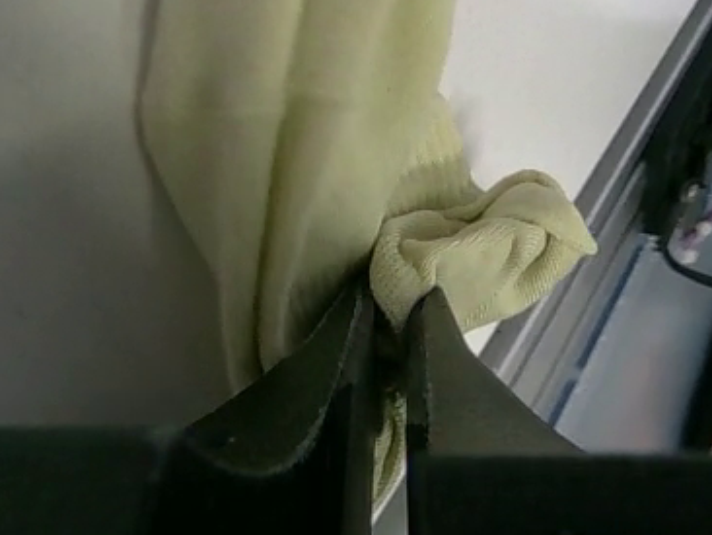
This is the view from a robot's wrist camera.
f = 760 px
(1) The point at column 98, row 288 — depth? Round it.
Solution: 11 centimeters
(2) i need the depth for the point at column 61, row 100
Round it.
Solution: 9 centimeters
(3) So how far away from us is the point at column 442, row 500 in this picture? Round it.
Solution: 3 centimeters
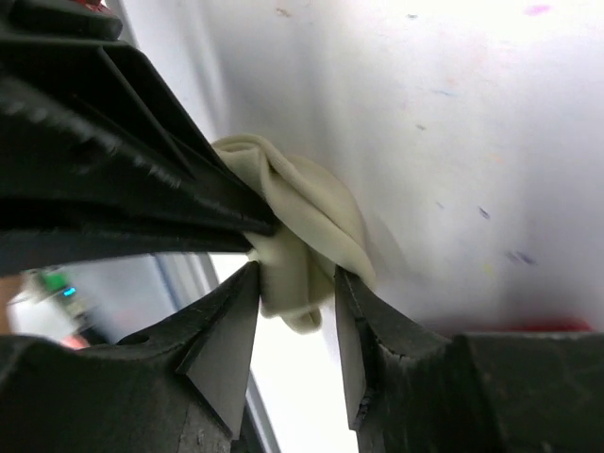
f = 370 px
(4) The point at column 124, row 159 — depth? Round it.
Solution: 8 centimeters
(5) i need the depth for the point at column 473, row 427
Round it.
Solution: 3 centimeters
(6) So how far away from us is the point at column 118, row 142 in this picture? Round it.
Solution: 8 centimeters
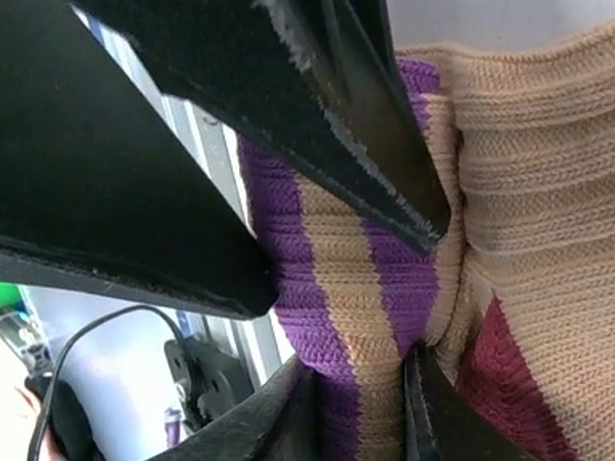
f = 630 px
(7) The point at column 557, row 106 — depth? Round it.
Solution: 10 centimeters
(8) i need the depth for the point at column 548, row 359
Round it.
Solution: 11 centimeters
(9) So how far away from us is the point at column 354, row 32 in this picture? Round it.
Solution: 9 centimeters
